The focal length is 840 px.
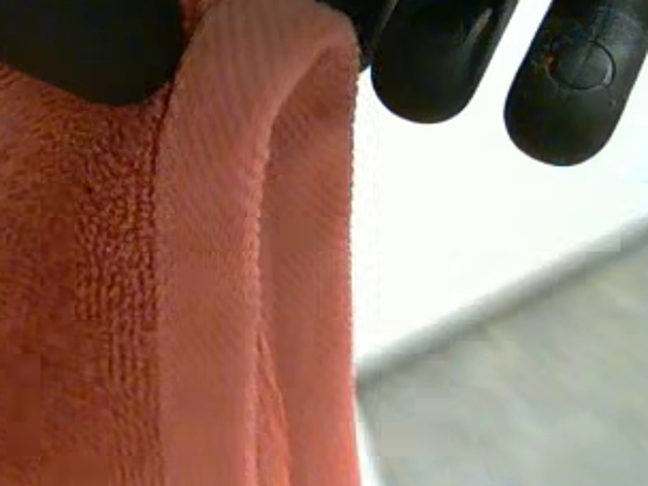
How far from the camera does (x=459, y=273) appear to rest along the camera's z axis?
2.625 ft

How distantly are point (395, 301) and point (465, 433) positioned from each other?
14.8 cm

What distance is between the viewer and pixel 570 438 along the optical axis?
667 millimetres

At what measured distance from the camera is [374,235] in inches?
29.80

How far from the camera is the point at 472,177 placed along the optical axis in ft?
2.415

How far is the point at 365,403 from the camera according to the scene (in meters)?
0.791

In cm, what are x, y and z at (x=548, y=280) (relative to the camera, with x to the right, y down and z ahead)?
(20.4, 3.2, 77.6)

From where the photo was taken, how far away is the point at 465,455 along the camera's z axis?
2.289 ft

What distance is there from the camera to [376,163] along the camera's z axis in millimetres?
712

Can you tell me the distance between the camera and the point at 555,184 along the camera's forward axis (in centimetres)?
76.3

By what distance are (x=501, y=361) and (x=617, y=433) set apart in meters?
0.117

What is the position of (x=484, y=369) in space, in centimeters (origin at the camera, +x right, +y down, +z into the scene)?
(13.8, 10.7, 74.2)

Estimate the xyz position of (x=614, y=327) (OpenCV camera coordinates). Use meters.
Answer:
(0.240, 0.068, 0.711)

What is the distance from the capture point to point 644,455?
632 millimetres
